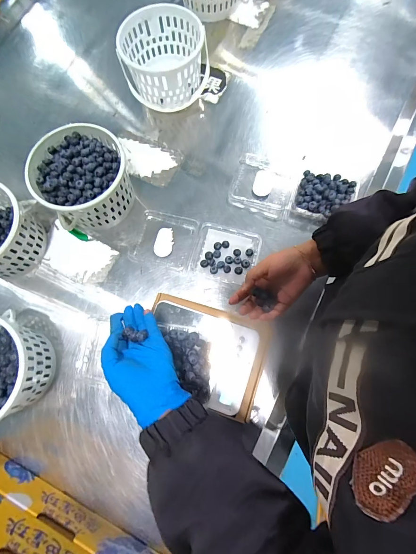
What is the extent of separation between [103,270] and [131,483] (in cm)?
39.1

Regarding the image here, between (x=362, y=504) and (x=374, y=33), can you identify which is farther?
(x=374, y=33)

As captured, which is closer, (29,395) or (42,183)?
(29,395)

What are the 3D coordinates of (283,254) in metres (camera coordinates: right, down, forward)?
(0.114, -0.034, 0.431)

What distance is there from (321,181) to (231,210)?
0.632 ft

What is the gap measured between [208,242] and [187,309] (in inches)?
6.78

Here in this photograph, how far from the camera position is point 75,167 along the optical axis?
53.1cm

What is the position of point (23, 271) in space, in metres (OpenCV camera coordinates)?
(-0.383, -0.011, 0.596)

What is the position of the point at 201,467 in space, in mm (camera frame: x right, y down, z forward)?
(-6, 173, 261)

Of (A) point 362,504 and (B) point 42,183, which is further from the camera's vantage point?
(B) point 42,183

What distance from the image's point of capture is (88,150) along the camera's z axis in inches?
21.42

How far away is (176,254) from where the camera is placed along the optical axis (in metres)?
0.590

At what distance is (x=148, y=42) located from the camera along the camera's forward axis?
0.668 metres

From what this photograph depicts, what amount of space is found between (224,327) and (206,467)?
0.768 ft

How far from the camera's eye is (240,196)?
61.5 centimetres

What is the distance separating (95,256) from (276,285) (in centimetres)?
38.6

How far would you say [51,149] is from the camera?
55.2cm

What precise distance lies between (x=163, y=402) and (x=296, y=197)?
465 millimetres

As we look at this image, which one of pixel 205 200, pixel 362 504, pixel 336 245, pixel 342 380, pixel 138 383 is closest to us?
pixel 362 504

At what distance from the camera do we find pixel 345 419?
0.198m

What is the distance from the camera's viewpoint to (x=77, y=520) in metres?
0.451

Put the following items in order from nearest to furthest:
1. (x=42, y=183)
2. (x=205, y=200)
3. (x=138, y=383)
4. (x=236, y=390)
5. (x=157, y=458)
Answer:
(x=157, y=458) → (x=138, y=383) → (x=236, y=390) → (x=42, y=183) → (x=205, y=200)

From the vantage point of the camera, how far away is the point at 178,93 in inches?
25.33
